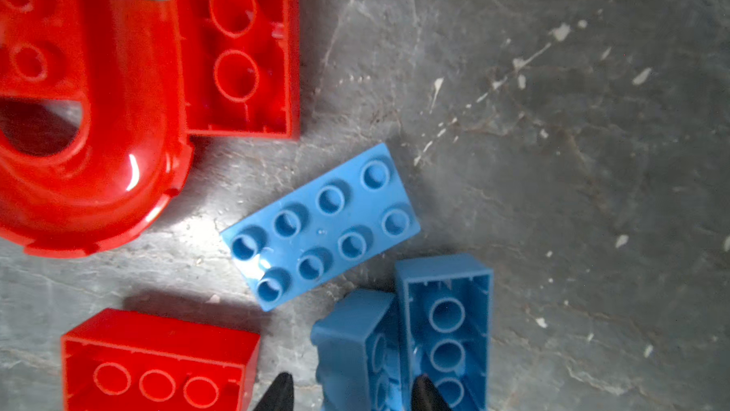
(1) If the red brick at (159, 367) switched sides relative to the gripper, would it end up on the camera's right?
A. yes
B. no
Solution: A. yes
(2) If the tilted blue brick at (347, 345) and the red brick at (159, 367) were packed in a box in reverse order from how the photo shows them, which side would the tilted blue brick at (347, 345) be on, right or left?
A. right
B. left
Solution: B. left
